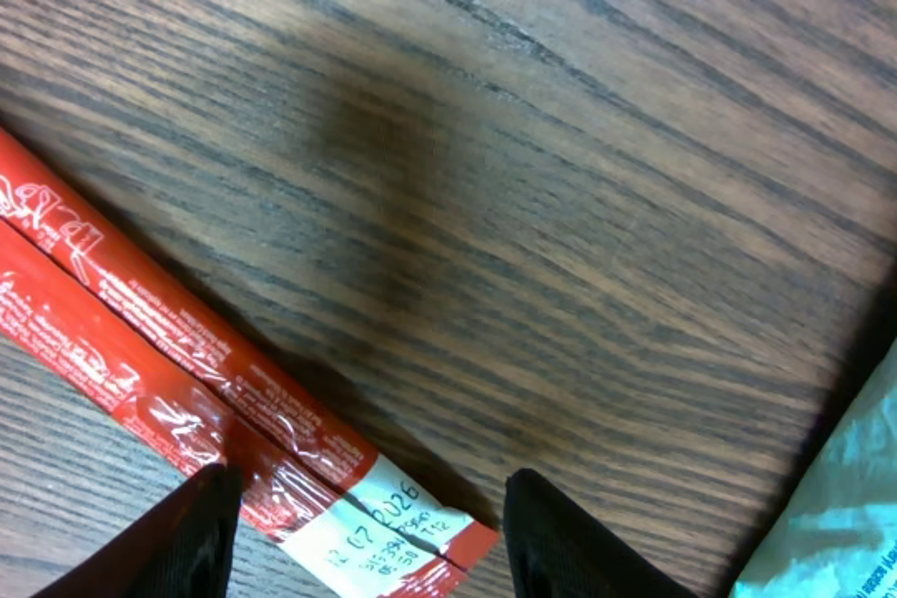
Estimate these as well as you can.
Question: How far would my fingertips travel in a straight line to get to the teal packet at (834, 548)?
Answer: Looks like 80 mm.

